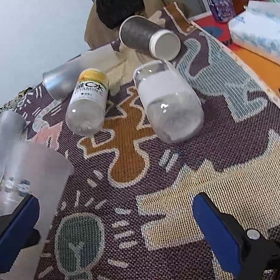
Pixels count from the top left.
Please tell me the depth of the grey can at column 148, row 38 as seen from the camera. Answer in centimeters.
33.2cm
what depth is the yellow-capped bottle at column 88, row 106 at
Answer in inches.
11.7in
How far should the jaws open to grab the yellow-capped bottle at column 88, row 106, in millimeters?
61mm
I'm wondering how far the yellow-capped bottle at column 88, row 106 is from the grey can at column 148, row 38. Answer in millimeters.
180mm
